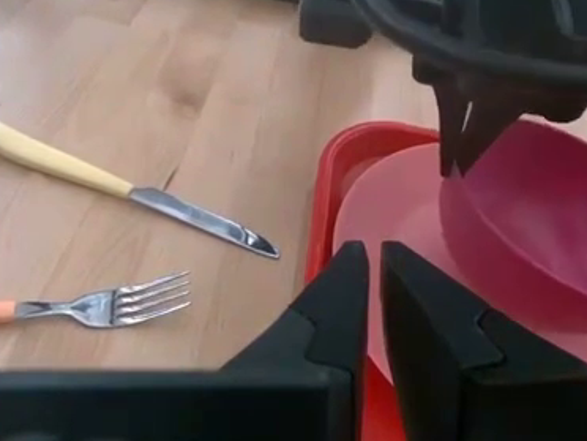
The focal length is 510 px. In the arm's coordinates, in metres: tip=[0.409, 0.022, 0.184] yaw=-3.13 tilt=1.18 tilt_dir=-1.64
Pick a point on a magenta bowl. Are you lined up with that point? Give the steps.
Magenta bowl: at (567, 226)
Where the gripper would land if lowered vertically: below the picture
Error right in the picture ~ 0.181 m
Error up in the picture ~ 0.170 m
Picture right, in the arm's axes = (cos(yaw), sin(yaw)) = (cos(-3.13), sin(-3.13)) = (-1.000, -0.012)
Picture up, in the arm's axes = (-sin(yaw), cos(yaw)) = (0.012, -1.000)
Move = error right * picture right + error up * picture up = 0.181 * (-1.000, -0.012) + 0.170 * (0.012, -1.000) = (-0.179, -0.172) m
Target = tip + move = (0.409, 0.022) + (-0.179, -0.172) = (0.230, -0.150) m
Distance to move = sqrt((-0.179)**2 + (-0.172)**2) = 0.248 m
Lined up (within 0.02 m)? 0.248 >= 0.02, so no
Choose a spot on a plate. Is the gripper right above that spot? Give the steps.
Plate: at (406, 201)
Where the gripper would land if lowered vertically: below the picture
Error right in the picture ~ 0.077 m
Error up in the picture ~ 0.199 m
Picture right, in the arm's axes = (cos(yaw), sin(yaw)) = (cos(-3.13), sin(-3.13)) = (-1.000, -0.012)
Picture up, in the arm's axes = (-sin(yaw), cos(yaw)) = (0.012, -1.000)
Move = error right * picture right + error up * picture up = 0.077 * (-1.000, -0.012) + 0.199 * (0.012, -1.000) = (-0.075, -0.200) m
Target = tip + move = (0.409, 0.022) + (-0.075, -0.200) = (0.334, -0.178) m
Distance to move = sqrt((-0.075)**2 + (-0.200)**2) = 0.214 m
Lined up (within 0.02 m)? 0.214 >= 0.02, so no
